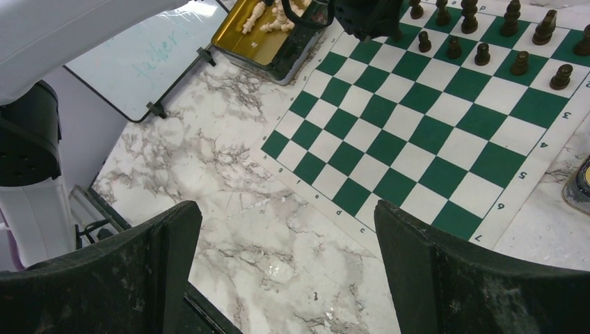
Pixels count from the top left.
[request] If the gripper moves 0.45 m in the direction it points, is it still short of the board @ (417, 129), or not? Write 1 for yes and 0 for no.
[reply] 0
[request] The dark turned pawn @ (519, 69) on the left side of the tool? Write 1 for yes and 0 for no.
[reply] 0
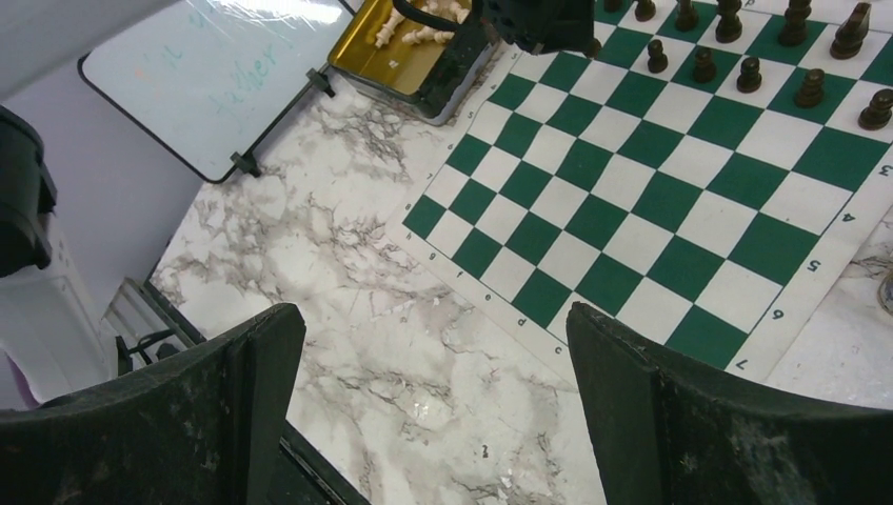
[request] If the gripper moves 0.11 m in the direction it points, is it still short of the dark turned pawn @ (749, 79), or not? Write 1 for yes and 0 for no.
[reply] 1
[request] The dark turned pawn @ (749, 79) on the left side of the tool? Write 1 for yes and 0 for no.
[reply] 0
